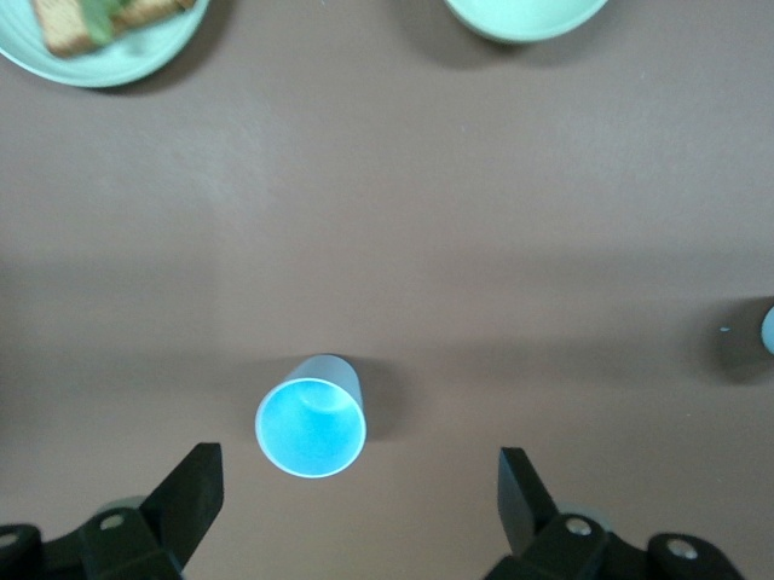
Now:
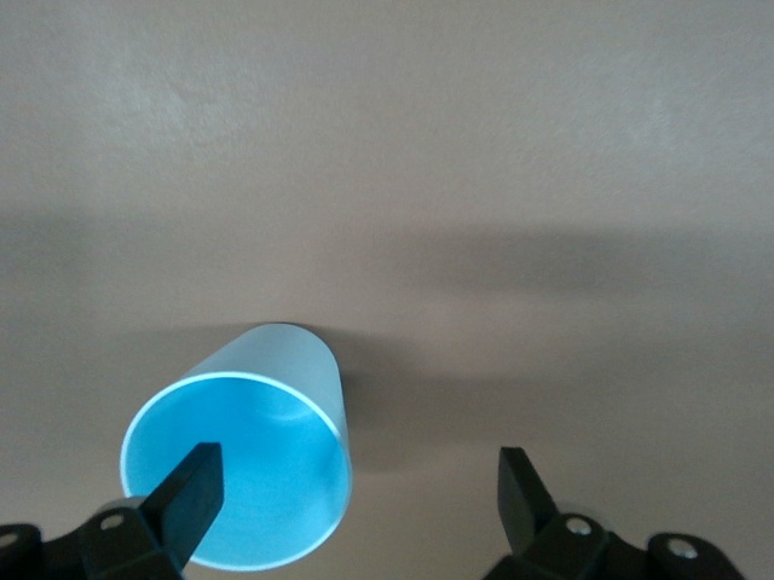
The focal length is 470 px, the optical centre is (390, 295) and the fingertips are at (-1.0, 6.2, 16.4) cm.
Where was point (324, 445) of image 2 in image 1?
[353, 421]
